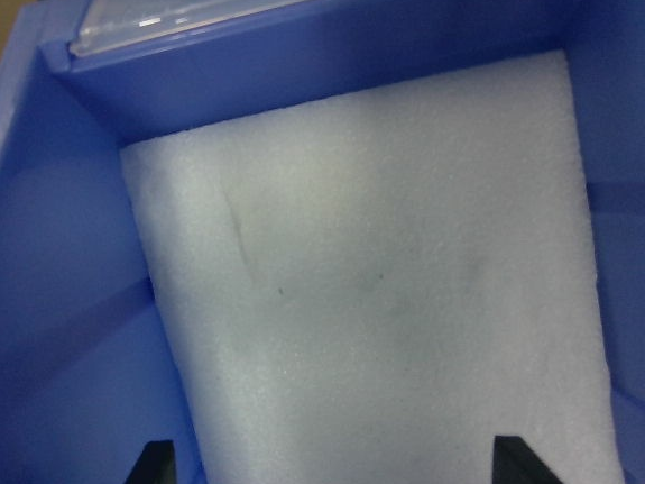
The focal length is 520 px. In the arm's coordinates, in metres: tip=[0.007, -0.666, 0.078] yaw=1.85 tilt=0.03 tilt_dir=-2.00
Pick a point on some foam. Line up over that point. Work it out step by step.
Foam: at (371, 267)
Going straight down, the gripper lands at: (323, 392)
Gap right in the picture ≈ 0.020 m
Gap up in the picture ≈ 0.051 m
Picture right, in the arm's axes = (cos(yaw), sin(yaw)) = (cos(1.85), sin(1.85)) = (-0.276, 0.961)
Picture up, in the arm's axes = (-sin(yaw), cos(yaw)) = (-0.961, -0.276)
Move = gap right × picture right + gap up × picture up = 0.020 × (-0.276, 0.961) + 0.051 × (-0.961, -0.276) = (-0.055, 0.005) m
Target = tip + move = (0.007, -0.666) + (-0.055, 0.005) = (-0.048, -0.661) m
Distance to move = √((-0.055)² + 0.005²) = 0.055 m
Lined up to begin with (within 0.02 m)? 0.055 ≥ 0.02, so no
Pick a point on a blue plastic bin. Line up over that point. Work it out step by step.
Blue plastic bin: at (53, 380)
Going straight down, the gripper lands at: (323, 392)
Gap right in the picture ≈ -0.074 m
Gap up in the picture ≈ 0.031 m
Picture right, in the arm's axes = (cos(yaw), sin(yaw)) = (cos(1.85), sin(1.85)) = (-0.276, 0.961)
Picture up, in the arm's axes = (-sin(yaw), cos(yaw)) = (-0.961, -0.276)
Move = gap right × picture right + gap up × picture up = -0.074 × (-0.276, 0.961) + 0.031 × (-0.961, -0.276) = (-0.009, -0.080) m
Target = tip + move = (0.007, -0.666) + (-0.009, -0.080) = (-0.002, -0.746) m
Distance to move = √((-0.009)² + (-0.080)²) = 0.081 m
Lined up to begin with (within 0.02 m)? 0.081 ≥ 0.02, so no
